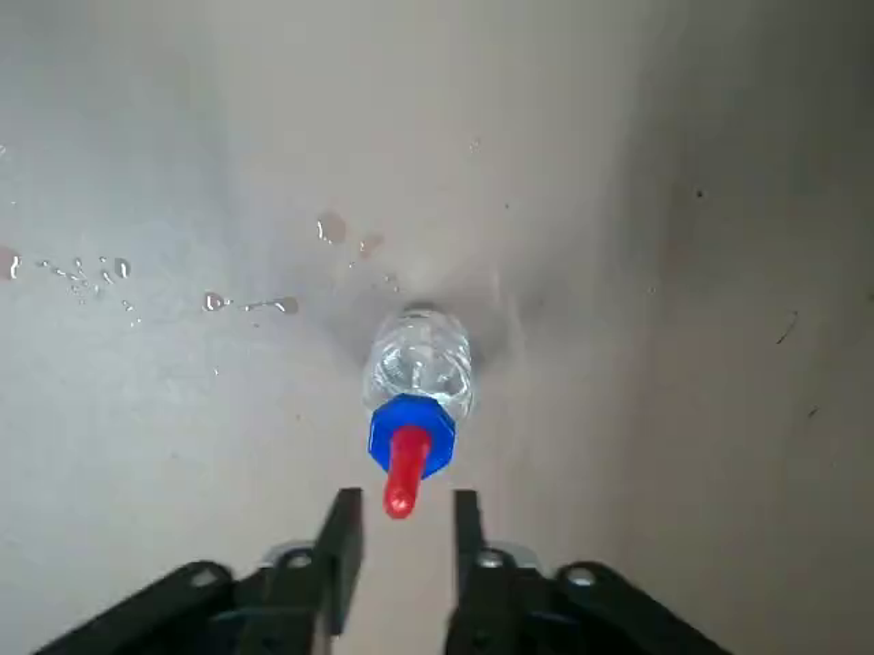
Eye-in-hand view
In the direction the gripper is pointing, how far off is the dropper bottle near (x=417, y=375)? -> 0.081m
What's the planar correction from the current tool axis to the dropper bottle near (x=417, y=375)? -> Left: 0.001m, up: 0.025m
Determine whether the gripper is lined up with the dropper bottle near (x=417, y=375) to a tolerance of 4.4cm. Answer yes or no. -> Yes
